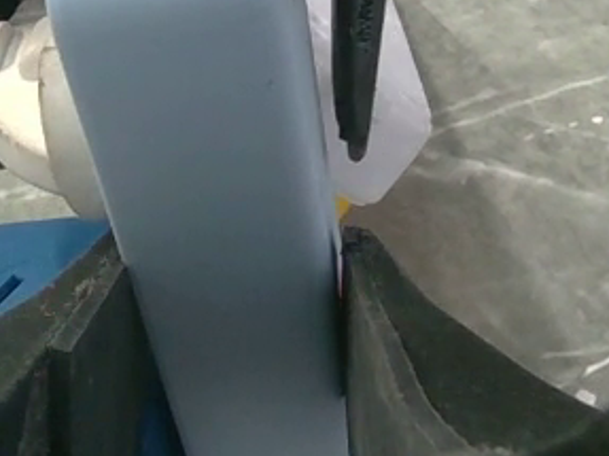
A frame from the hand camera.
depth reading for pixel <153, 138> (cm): 10.9
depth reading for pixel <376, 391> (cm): 9.2
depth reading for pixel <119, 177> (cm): 11.2
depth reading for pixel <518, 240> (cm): 37.9
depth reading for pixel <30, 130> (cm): 15.7
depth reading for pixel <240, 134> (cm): 10.9
